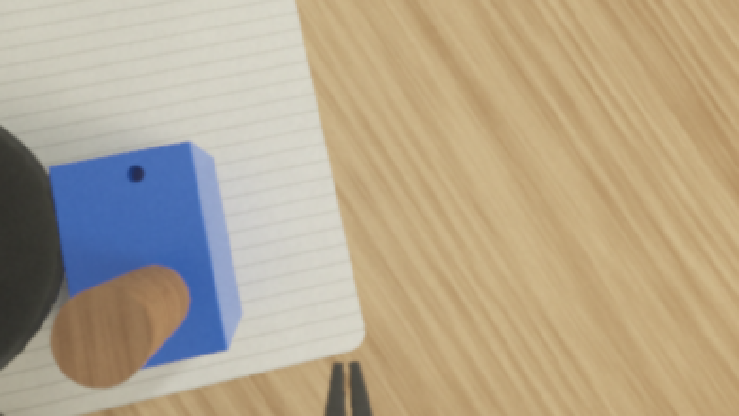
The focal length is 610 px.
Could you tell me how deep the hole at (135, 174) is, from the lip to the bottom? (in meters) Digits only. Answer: 0.008
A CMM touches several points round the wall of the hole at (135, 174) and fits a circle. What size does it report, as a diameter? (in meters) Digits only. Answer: 0.006
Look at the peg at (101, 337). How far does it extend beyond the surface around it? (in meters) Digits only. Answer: 0.062
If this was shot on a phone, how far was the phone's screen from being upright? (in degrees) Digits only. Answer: 82
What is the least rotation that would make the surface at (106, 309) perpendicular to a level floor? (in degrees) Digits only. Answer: 90
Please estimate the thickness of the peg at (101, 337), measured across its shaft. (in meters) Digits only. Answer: 0.025
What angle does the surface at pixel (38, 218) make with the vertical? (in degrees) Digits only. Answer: 42
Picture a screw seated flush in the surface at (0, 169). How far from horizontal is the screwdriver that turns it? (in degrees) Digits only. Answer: 41
